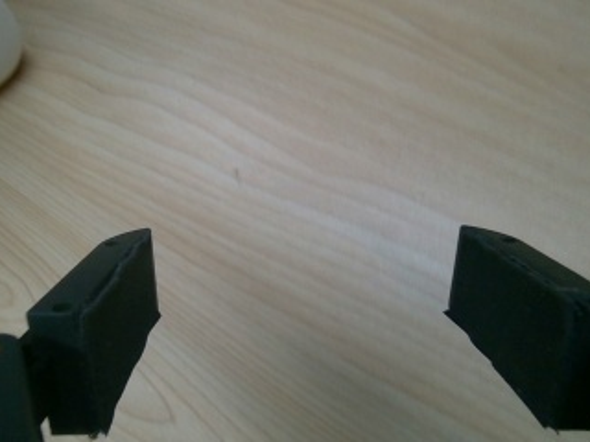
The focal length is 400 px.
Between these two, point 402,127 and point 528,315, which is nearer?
point 528,315

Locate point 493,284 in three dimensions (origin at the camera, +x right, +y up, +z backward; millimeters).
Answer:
(40, -13, -85)

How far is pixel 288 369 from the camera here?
0.504 ft

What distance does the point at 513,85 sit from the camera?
0.205 m

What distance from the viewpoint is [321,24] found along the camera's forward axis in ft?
0.752

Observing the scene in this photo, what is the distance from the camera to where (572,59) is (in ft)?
0.687

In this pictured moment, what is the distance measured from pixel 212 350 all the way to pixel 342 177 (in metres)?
0.095

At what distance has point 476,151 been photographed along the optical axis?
0.622 feet

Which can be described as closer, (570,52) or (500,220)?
(500,220)

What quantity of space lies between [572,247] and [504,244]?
0.107 m

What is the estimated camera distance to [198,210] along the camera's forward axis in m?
0.183

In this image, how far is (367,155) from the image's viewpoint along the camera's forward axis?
7.53 inches

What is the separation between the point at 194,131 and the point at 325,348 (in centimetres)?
12.3

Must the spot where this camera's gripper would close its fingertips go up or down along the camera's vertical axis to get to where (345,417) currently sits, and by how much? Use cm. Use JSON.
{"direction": "down", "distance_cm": 6.5}

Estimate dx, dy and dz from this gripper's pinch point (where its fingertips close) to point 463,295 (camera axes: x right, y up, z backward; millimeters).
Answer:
(37, -11, 18)

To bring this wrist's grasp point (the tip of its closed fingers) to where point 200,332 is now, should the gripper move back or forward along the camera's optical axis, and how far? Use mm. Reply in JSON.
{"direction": "forward", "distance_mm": 48}

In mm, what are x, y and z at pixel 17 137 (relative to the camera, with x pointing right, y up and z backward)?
(-150, 45, -205)

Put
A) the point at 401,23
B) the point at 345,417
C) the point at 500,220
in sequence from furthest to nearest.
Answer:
the point at 401,23, the point at 500,220, the point at 345,417

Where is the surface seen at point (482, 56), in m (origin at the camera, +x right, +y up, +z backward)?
(0.097, 0.086, -0.214)

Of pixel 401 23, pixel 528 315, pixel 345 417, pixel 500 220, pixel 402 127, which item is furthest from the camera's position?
pixel 401 23

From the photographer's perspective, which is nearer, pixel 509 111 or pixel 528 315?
pixel 528 315

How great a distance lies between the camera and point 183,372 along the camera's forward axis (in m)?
0.154

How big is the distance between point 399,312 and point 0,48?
0.239 m

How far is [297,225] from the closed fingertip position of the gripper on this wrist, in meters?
0.065

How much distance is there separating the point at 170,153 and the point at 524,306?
0.547 feet

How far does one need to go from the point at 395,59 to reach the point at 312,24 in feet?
0.173

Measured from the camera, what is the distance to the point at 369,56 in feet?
0.713
